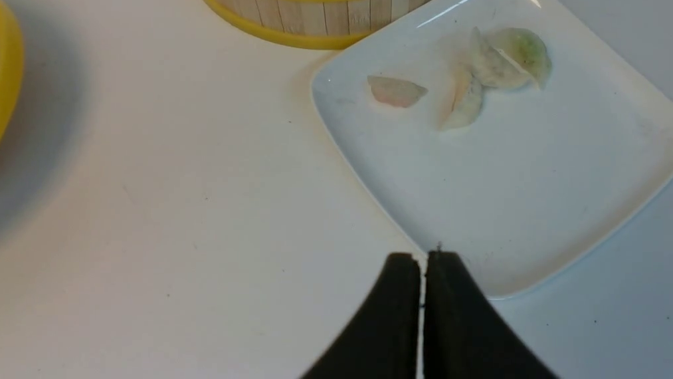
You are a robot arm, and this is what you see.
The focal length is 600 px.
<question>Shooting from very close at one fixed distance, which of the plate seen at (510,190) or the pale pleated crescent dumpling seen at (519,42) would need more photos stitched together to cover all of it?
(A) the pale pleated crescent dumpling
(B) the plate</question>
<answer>(B) the plate</answer>
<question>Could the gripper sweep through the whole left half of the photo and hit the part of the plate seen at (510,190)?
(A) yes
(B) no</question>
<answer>(B) no</answer>
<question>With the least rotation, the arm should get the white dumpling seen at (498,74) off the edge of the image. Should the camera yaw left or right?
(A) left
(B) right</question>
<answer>(A) left</answer>
